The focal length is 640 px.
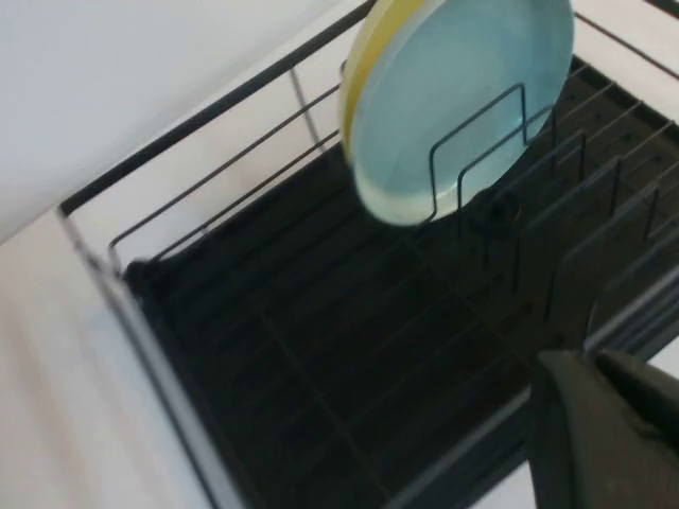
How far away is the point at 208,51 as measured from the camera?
639mm

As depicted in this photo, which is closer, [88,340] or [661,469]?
[661,469]

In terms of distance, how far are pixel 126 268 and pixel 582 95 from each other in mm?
405

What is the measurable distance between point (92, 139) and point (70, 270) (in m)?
0.13

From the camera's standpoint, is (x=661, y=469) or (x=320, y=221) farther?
(x=320, y=221)

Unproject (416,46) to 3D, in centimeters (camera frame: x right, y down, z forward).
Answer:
(5.3, -13.9, 41.3)

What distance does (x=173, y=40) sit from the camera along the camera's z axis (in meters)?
0.61

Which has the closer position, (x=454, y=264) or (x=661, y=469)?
(x=661, y=469)

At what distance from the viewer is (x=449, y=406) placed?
0.43m

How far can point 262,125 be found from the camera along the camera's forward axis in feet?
2.03

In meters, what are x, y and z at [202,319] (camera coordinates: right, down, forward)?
(-0.106, 0.046, 0.520)

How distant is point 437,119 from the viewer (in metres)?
0.46

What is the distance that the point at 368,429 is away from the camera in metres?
0.44

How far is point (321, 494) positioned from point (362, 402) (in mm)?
67

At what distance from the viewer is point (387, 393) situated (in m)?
0.45

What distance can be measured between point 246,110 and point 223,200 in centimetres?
10.9

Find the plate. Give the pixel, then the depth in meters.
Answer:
(456, 95), 0.456 meters

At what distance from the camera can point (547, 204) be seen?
0.49 metres
